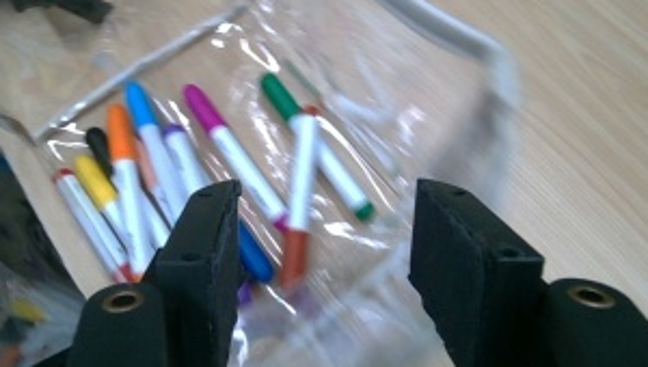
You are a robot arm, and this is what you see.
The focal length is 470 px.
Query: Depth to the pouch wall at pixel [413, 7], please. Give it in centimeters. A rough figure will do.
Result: The depth is 14cm.
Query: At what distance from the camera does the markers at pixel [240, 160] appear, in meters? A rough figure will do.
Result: I'd say 0.33m.
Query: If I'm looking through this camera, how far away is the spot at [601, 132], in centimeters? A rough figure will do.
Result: I'd say 37cm.
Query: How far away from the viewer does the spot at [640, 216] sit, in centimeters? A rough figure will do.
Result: The spot at [640, 216] sits about 34cm away.
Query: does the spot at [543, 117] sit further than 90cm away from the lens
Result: No
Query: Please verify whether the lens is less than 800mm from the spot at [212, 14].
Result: Yes
